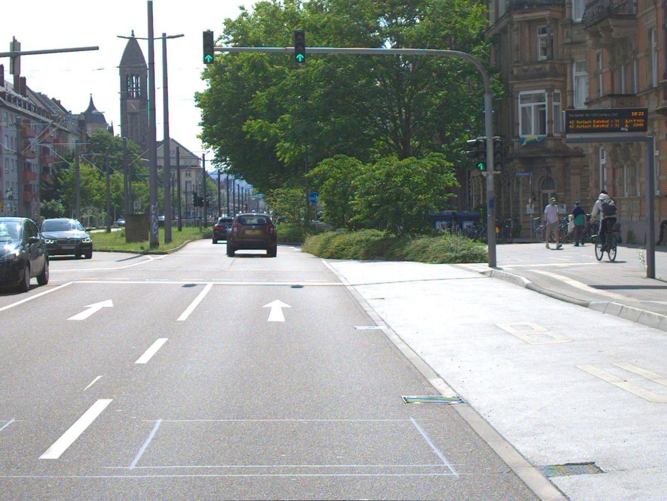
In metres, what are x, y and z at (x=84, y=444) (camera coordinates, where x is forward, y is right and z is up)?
(9.59, -1.68, -1.29)

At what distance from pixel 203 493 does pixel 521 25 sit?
7310 centimetres

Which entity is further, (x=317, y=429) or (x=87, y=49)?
(x=87, y=49)

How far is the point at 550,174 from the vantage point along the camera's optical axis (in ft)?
244

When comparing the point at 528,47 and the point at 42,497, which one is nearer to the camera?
the point at 42,497

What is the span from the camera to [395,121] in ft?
254

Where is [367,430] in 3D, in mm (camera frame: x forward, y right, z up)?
(10350, 244, -1291)

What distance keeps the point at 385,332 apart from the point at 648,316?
136 inches

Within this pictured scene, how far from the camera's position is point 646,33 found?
5129cm

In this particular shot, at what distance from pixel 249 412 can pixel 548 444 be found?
2.64 m

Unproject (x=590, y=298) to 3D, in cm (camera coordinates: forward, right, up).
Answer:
(2281, 410, -76)

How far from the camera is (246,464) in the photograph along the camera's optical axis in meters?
8.89

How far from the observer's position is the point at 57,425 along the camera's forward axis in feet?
34.4

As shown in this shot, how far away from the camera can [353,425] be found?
10632 mm

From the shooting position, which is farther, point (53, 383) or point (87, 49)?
point (87, 49)

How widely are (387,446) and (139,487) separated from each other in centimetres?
210

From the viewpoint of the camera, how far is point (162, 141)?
2234 inches

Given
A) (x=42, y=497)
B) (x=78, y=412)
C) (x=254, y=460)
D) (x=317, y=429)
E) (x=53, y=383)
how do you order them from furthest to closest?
(x=53, y=383) > (x=78, y=412) > (x=317, y=429) > (x=254, y=460) > (x=42, y=497)

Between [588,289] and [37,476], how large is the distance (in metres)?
17.7

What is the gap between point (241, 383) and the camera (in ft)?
43.5

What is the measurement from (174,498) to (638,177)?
4864 centimetres

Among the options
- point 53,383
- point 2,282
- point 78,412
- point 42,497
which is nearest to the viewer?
point 42,497

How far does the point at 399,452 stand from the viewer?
9.38 metres
